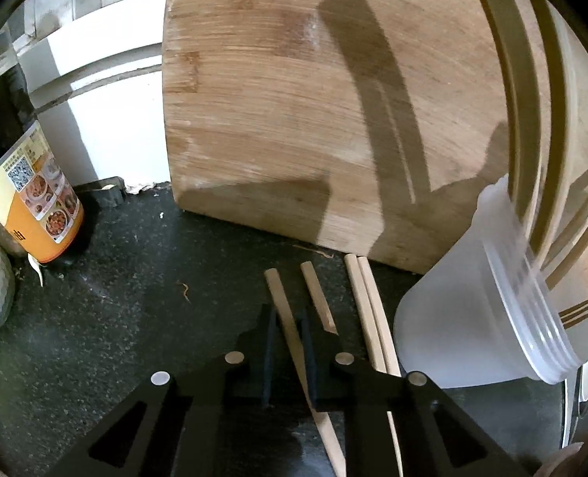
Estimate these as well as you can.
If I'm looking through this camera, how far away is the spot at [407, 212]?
122 mm

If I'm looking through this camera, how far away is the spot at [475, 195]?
102 mm

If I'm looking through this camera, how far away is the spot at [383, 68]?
75 mm

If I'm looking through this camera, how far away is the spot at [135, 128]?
124 mm

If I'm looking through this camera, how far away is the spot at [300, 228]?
146 mm

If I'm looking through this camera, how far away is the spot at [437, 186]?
107 mm

